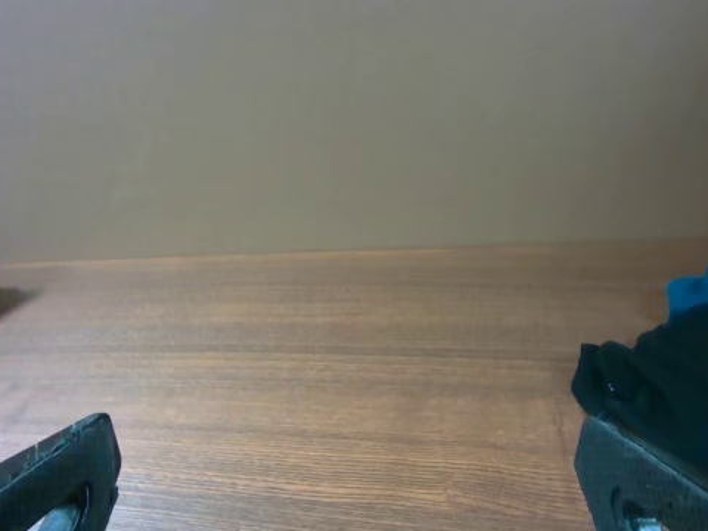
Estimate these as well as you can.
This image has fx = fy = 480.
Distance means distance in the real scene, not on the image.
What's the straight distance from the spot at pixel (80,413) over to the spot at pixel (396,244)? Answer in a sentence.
The distance is about 0.400 m.
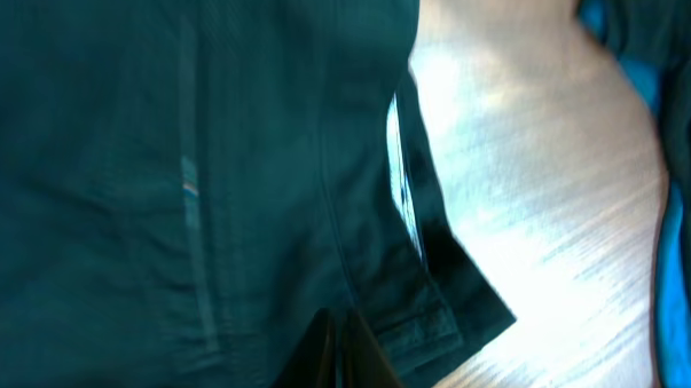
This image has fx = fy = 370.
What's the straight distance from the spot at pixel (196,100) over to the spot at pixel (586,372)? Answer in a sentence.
The distance is about 0.382 m.
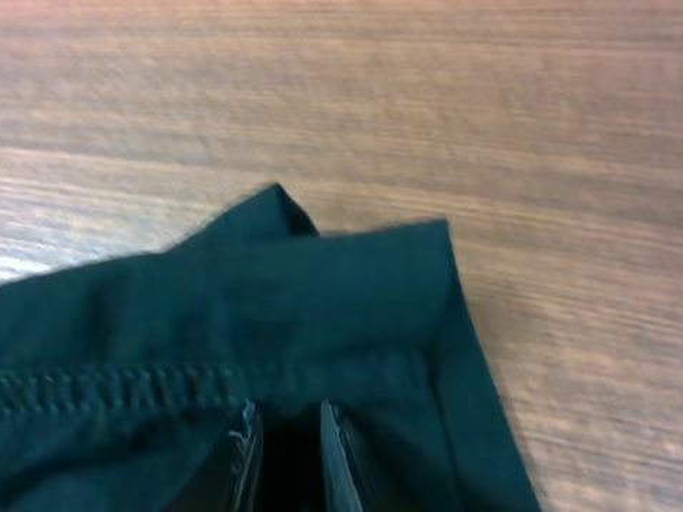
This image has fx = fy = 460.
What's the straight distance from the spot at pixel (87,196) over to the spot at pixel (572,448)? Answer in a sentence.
The distance is about 0.153 m.
